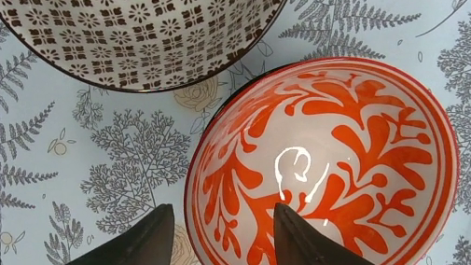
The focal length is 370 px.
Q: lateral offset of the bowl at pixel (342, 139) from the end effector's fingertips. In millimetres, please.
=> right by 60 mm
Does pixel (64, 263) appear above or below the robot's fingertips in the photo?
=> below
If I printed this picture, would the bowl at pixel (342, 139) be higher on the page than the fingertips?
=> yes
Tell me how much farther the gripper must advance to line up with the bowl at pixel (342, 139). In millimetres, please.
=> 48 mm
